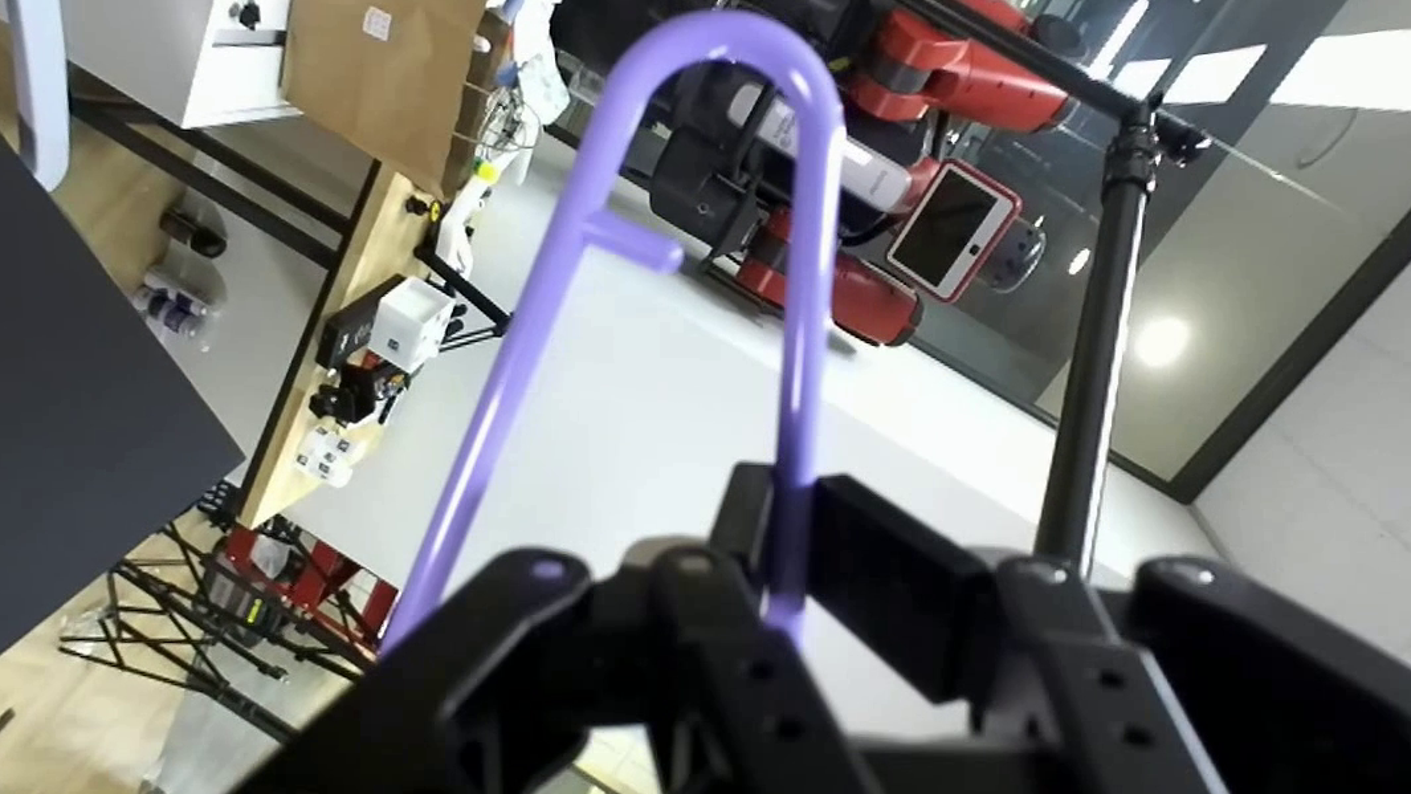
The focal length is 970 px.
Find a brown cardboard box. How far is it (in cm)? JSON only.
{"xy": [387, 77], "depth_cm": 133.1}
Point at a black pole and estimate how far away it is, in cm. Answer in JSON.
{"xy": [1095, 365], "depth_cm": 47.4}
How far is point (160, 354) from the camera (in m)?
0.933
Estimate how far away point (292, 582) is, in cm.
308.7
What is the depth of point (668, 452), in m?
2.222
